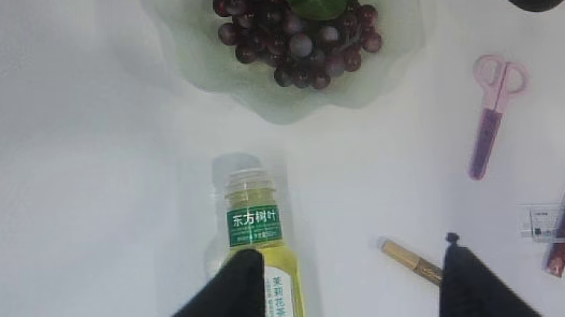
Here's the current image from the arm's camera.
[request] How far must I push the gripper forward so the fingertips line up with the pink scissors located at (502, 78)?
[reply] Still 0.402 m.
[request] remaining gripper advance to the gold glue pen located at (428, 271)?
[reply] About 0.285 m, forward only.
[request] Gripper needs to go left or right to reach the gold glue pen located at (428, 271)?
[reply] Hmm, right.
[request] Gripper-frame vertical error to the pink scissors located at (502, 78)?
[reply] Move the gripper 0.050 m down.
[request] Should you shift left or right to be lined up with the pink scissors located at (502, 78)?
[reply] Confirmed: right.
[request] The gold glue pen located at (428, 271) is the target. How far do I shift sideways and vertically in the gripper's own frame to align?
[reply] Go 0.067 m right and 0.190 m down.
